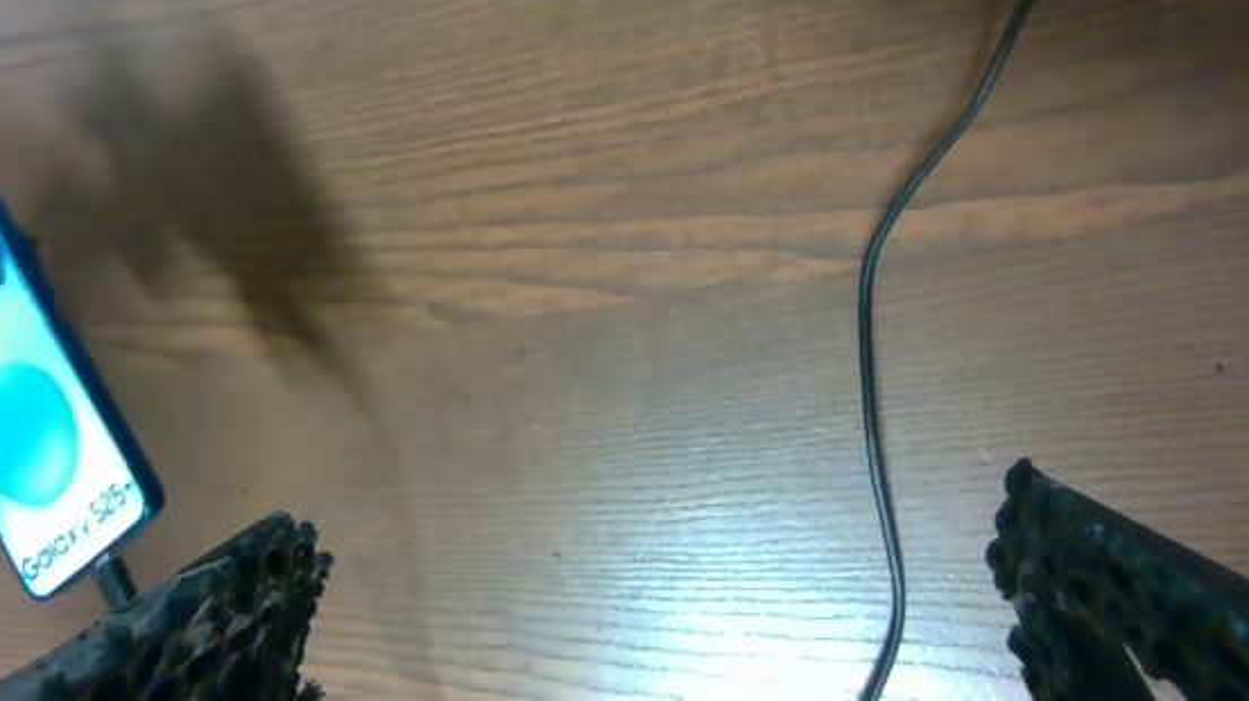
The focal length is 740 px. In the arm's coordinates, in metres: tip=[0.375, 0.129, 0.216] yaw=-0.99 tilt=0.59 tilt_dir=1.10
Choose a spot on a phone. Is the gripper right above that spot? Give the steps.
Phone: at (41, 442)
Going straight down, the gripper lands at: (795, 413)
Error right in the image ≈ -0.255 m
Error up in the image ≈ -0.009 m
Image right, in the arm's axes = (cos(yaw), sin(yaw)) = (cos(-0.99), sin(-0.99)) = (0.549, -0.836)
Image up, in the arm's axes = (-sin(yaw), cos(yaw)) = (0.836, 0.549)
Move = error right · image right + error up · image up = -0.255 · (0.549, -0.836) + (-0.009) · (0.836, 0.549) = (-0.148, 0.208) m
New position = tip + move = (0.375, 0.129) + (-0.148, 0.208) = (0.227, 0.337) m
Length of the move = √((-0.148)² + 0.208²) = 0.255 m
Lined up (within 0.02 m)? 0.255 ≥ 0.02, so no
